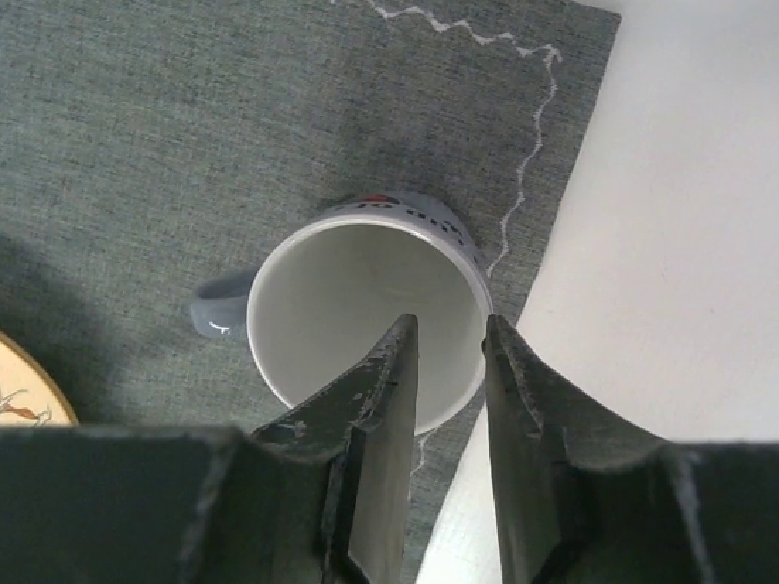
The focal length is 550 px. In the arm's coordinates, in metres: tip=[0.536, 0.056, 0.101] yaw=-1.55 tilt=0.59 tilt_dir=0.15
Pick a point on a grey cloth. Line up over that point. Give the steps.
Grey cloth: pixel (195, 99)
Going straight down, the gripper lands at: (467, 237)
Offset right in the image ≈ -0.111 m
Offset up in the image ≈ 0.055 m
Image right, in the arm's axes = (cos(yaw), sin(yaw)) = (cos(-1.55), sin(-1.55)) = (0.021, -1.000)
Image up, in the arm's axes = (-sin(yaw), cos(yaw)) = (1.000, 0.021)
Move = offset right × image right + offset up × image up = -0.111 × (0.021, -1.000) + 0.055 × (1.000, 0.021) = (0.053, 0.112) m
New position = tip + move = (0.536, 0.056) + (0.053, 0.112) = (0.589, 0.168) m
Length of the move = √(0.053² + 0.112²) = 0.124 m
Lined up before moving (within 0.02 m)? 0.124 ≥ 0.02, so no
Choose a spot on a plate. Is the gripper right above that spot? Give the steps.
Plate: pixel (33, 402)
Going straight down, the gripper lands at: (467, 237)
Offset right in the image ≈ -0.203 m
Offset up in the image ≈ -0.082 m
Image right, in the arm's axes = (cos(yaw), sin(yaw)) = (cos(-1.55), sin(-1.55)) = (0.021, -1.000)
Image up, in the arm's axes = (-sin(yaw), cos(yaw)) = (1.000, 0.021)
Move = offset right × image right + offset up × image up = -0.203 × (0.021, -1.000) + (-0.082) × (1.000, 0.021) = (-0.086, 0.201) m
New position = tip + move = (0.536, 0.056) + (-0.086, 0.201) = (0.450, 0.257) m
Length of the move = √((-0.086)² + 0.201²) = 0.219 m
Lined up (within 0.02 m)? 0.219 ≥ 0.02, so no
